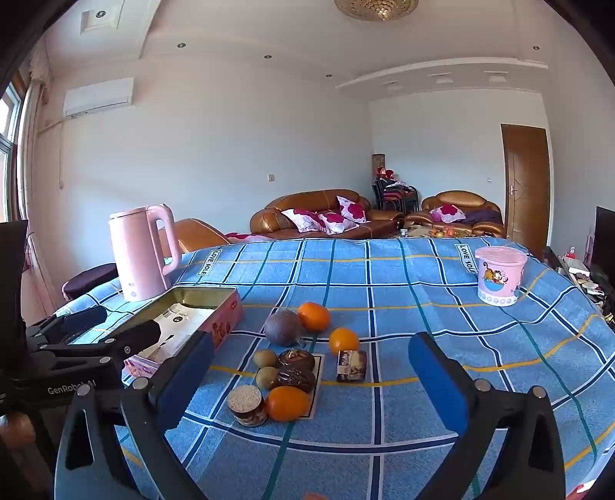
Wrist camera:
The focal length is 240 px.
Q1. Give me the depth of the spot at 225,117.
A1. 2.2 m, roughly.

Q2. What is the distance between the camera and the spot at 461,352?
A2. It's about 0.2 m away.

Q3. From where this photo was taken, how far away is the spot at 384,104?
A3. The spot at 384,104 sits about 3.7 m away.

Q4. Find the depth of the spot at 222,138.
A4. Around 2.3 m.

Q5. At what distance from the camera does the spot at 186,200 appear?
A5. It's roughly 2.2 m from the lens.

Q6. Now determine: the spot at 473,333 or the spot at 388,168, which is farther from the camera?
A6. The spot at 388,168 sits farther back.

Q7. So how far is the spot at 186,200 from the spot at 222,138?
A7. About 0.8 m, straight-line.

